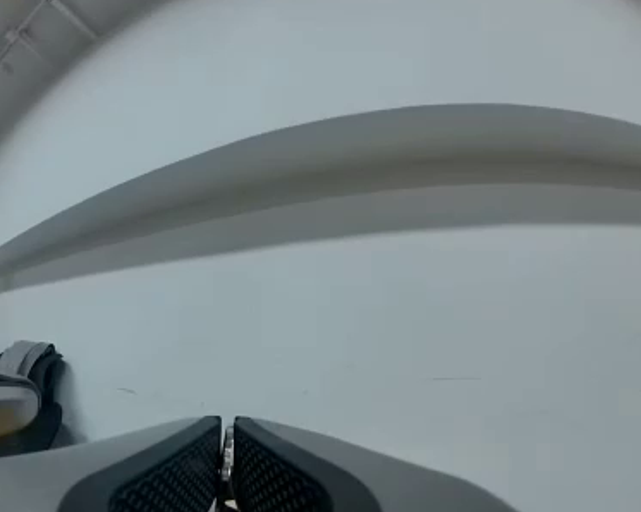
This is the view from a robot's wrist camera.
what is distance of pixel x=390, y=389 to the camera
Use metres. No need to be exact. I'd estimate 0.47 m.
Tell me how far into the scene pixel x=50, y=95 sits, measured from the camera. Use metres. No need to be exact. The camera is 0.88 m from pixel x=50, y=95.
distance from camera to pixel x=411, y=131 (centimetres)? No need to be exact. Around 52 cm.
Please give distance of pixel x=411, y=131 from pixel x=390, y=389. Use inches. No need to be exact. About 19 in apart.
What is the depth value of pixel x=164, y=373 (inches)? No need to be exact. It's roughly 20 in from the lens.
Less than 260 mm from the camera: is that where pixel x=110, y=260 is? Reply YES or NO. NO
